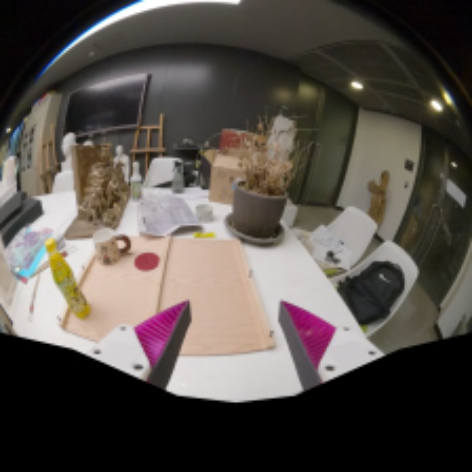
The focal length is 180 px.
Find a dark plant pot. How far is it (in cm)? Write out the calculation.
Location: (253, 215)
Endpoints: (235, 209), (278, 218)
Size in the image = √((278 − 235)² + (218 − 209)²) = 44 px
Actual size ≈ 17.8 cm
Distance from the camera = focal length × actual size / size in the image = 180 × 17.8 / 44 = 72.8 cm
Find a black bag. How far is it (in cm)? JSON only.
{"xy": [371, 296], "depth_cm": 76.9}
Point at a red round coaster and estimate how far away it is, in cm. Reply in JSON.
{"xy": [148, 262], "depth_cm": 55.7}
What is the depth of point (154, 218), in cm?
79.3
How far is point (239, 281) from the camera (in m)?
0.561
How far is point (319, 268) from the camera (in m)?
0.673
